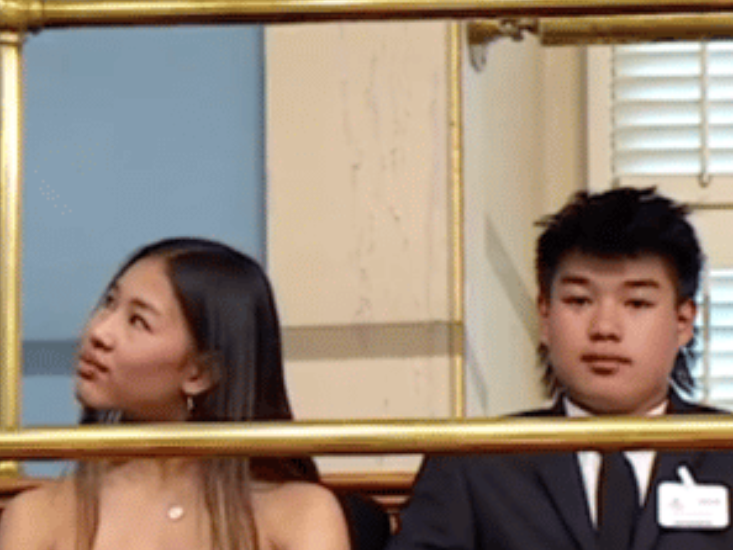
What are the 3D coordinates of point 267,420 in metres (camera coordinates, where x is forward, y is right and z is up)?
(10.95, -0.11, -0.16)

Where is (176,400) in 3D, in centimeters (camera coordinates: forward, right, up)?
(1117, -22, -14)

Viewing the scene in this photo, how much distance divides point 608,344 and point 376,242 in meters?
2.33

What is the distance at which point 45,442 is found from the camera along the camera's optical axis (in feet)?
32.1

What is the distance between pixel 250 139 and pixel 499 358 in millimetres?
557

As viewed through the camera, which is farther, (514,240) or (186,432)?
(514,240)

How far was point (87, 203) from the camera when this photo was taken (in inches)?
544

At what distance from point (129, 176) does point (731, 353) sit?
1.36 m

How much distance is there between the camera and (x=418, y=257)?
537 inches

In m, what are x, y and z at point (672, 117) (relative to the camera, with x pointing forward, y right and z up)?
(15.00, 0.47, 0.24)

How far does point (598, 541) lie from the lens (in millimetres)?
11049

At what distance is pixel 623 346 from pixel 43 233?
2643mm

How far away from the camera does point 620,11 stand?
1202 centimetres

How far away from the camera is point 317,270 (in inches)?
536

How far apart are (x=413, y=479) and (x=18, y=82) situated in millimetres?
734

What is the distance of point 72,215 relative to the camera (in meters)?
13.8

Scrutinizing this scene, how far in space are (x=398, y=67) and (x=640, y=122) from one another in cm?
139

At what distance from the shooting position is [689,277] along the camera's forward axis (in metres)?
11.4

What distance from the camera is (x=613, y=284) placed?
11.4 m
